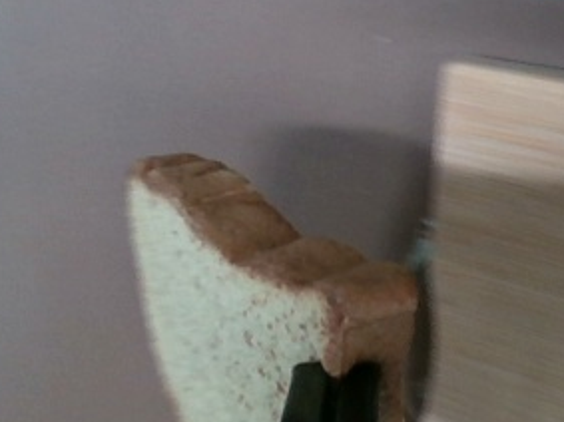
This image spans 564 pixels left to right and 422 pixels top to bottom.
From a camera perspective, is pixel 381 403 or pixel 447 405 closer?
pixel 381 403

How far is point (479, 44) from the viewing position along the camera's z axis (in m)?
0.254

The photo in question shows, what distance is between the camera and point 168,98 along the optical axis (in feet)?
1.155

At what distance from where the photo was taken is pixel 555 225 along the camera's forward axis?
0.811 feet

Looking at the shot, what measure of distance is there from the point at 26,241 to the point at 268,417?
304 mm

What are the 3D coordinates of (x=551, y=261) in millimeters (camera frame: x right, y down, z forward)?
(90, 17, 252)

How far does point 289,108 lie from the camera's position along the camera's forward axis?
312mm

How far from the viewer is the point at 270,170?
0.329 m

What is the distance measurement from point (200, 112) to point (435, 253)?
125 millimetres

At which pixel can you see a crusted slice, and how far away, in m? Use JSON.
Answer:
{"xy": [246, 309], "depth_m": 0.180}

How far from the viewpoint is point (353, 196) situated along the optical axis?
1.007 ft

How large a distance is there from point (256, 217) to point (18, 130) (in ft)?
0.878

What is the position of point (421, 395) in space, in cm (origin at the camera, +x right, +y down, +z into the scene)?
(5.6, 7.3, 31.1)

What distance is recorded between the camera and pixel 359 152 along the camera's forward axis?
0.978ft

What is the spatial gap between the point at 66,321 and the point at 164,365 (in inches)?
9.41

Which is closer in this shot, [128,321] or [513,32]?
[513,32]

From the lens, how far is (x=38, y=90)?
16.02 inches

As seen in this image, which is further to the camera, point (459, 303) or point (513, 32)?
point (459, 303)
